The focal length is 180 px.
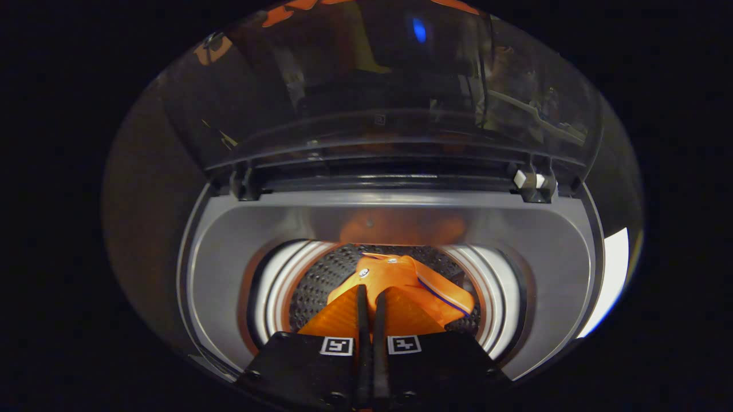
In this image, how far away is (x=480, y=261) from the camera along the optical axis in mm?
179

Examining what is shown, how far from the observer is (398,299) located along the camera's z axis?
0.372 ft

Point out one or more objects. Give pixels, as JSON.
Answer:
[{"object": "drum", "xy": [320, 280]}, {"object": "orange cloth", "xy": [424, 283]}, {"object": "washer", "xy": [229, 252]}]
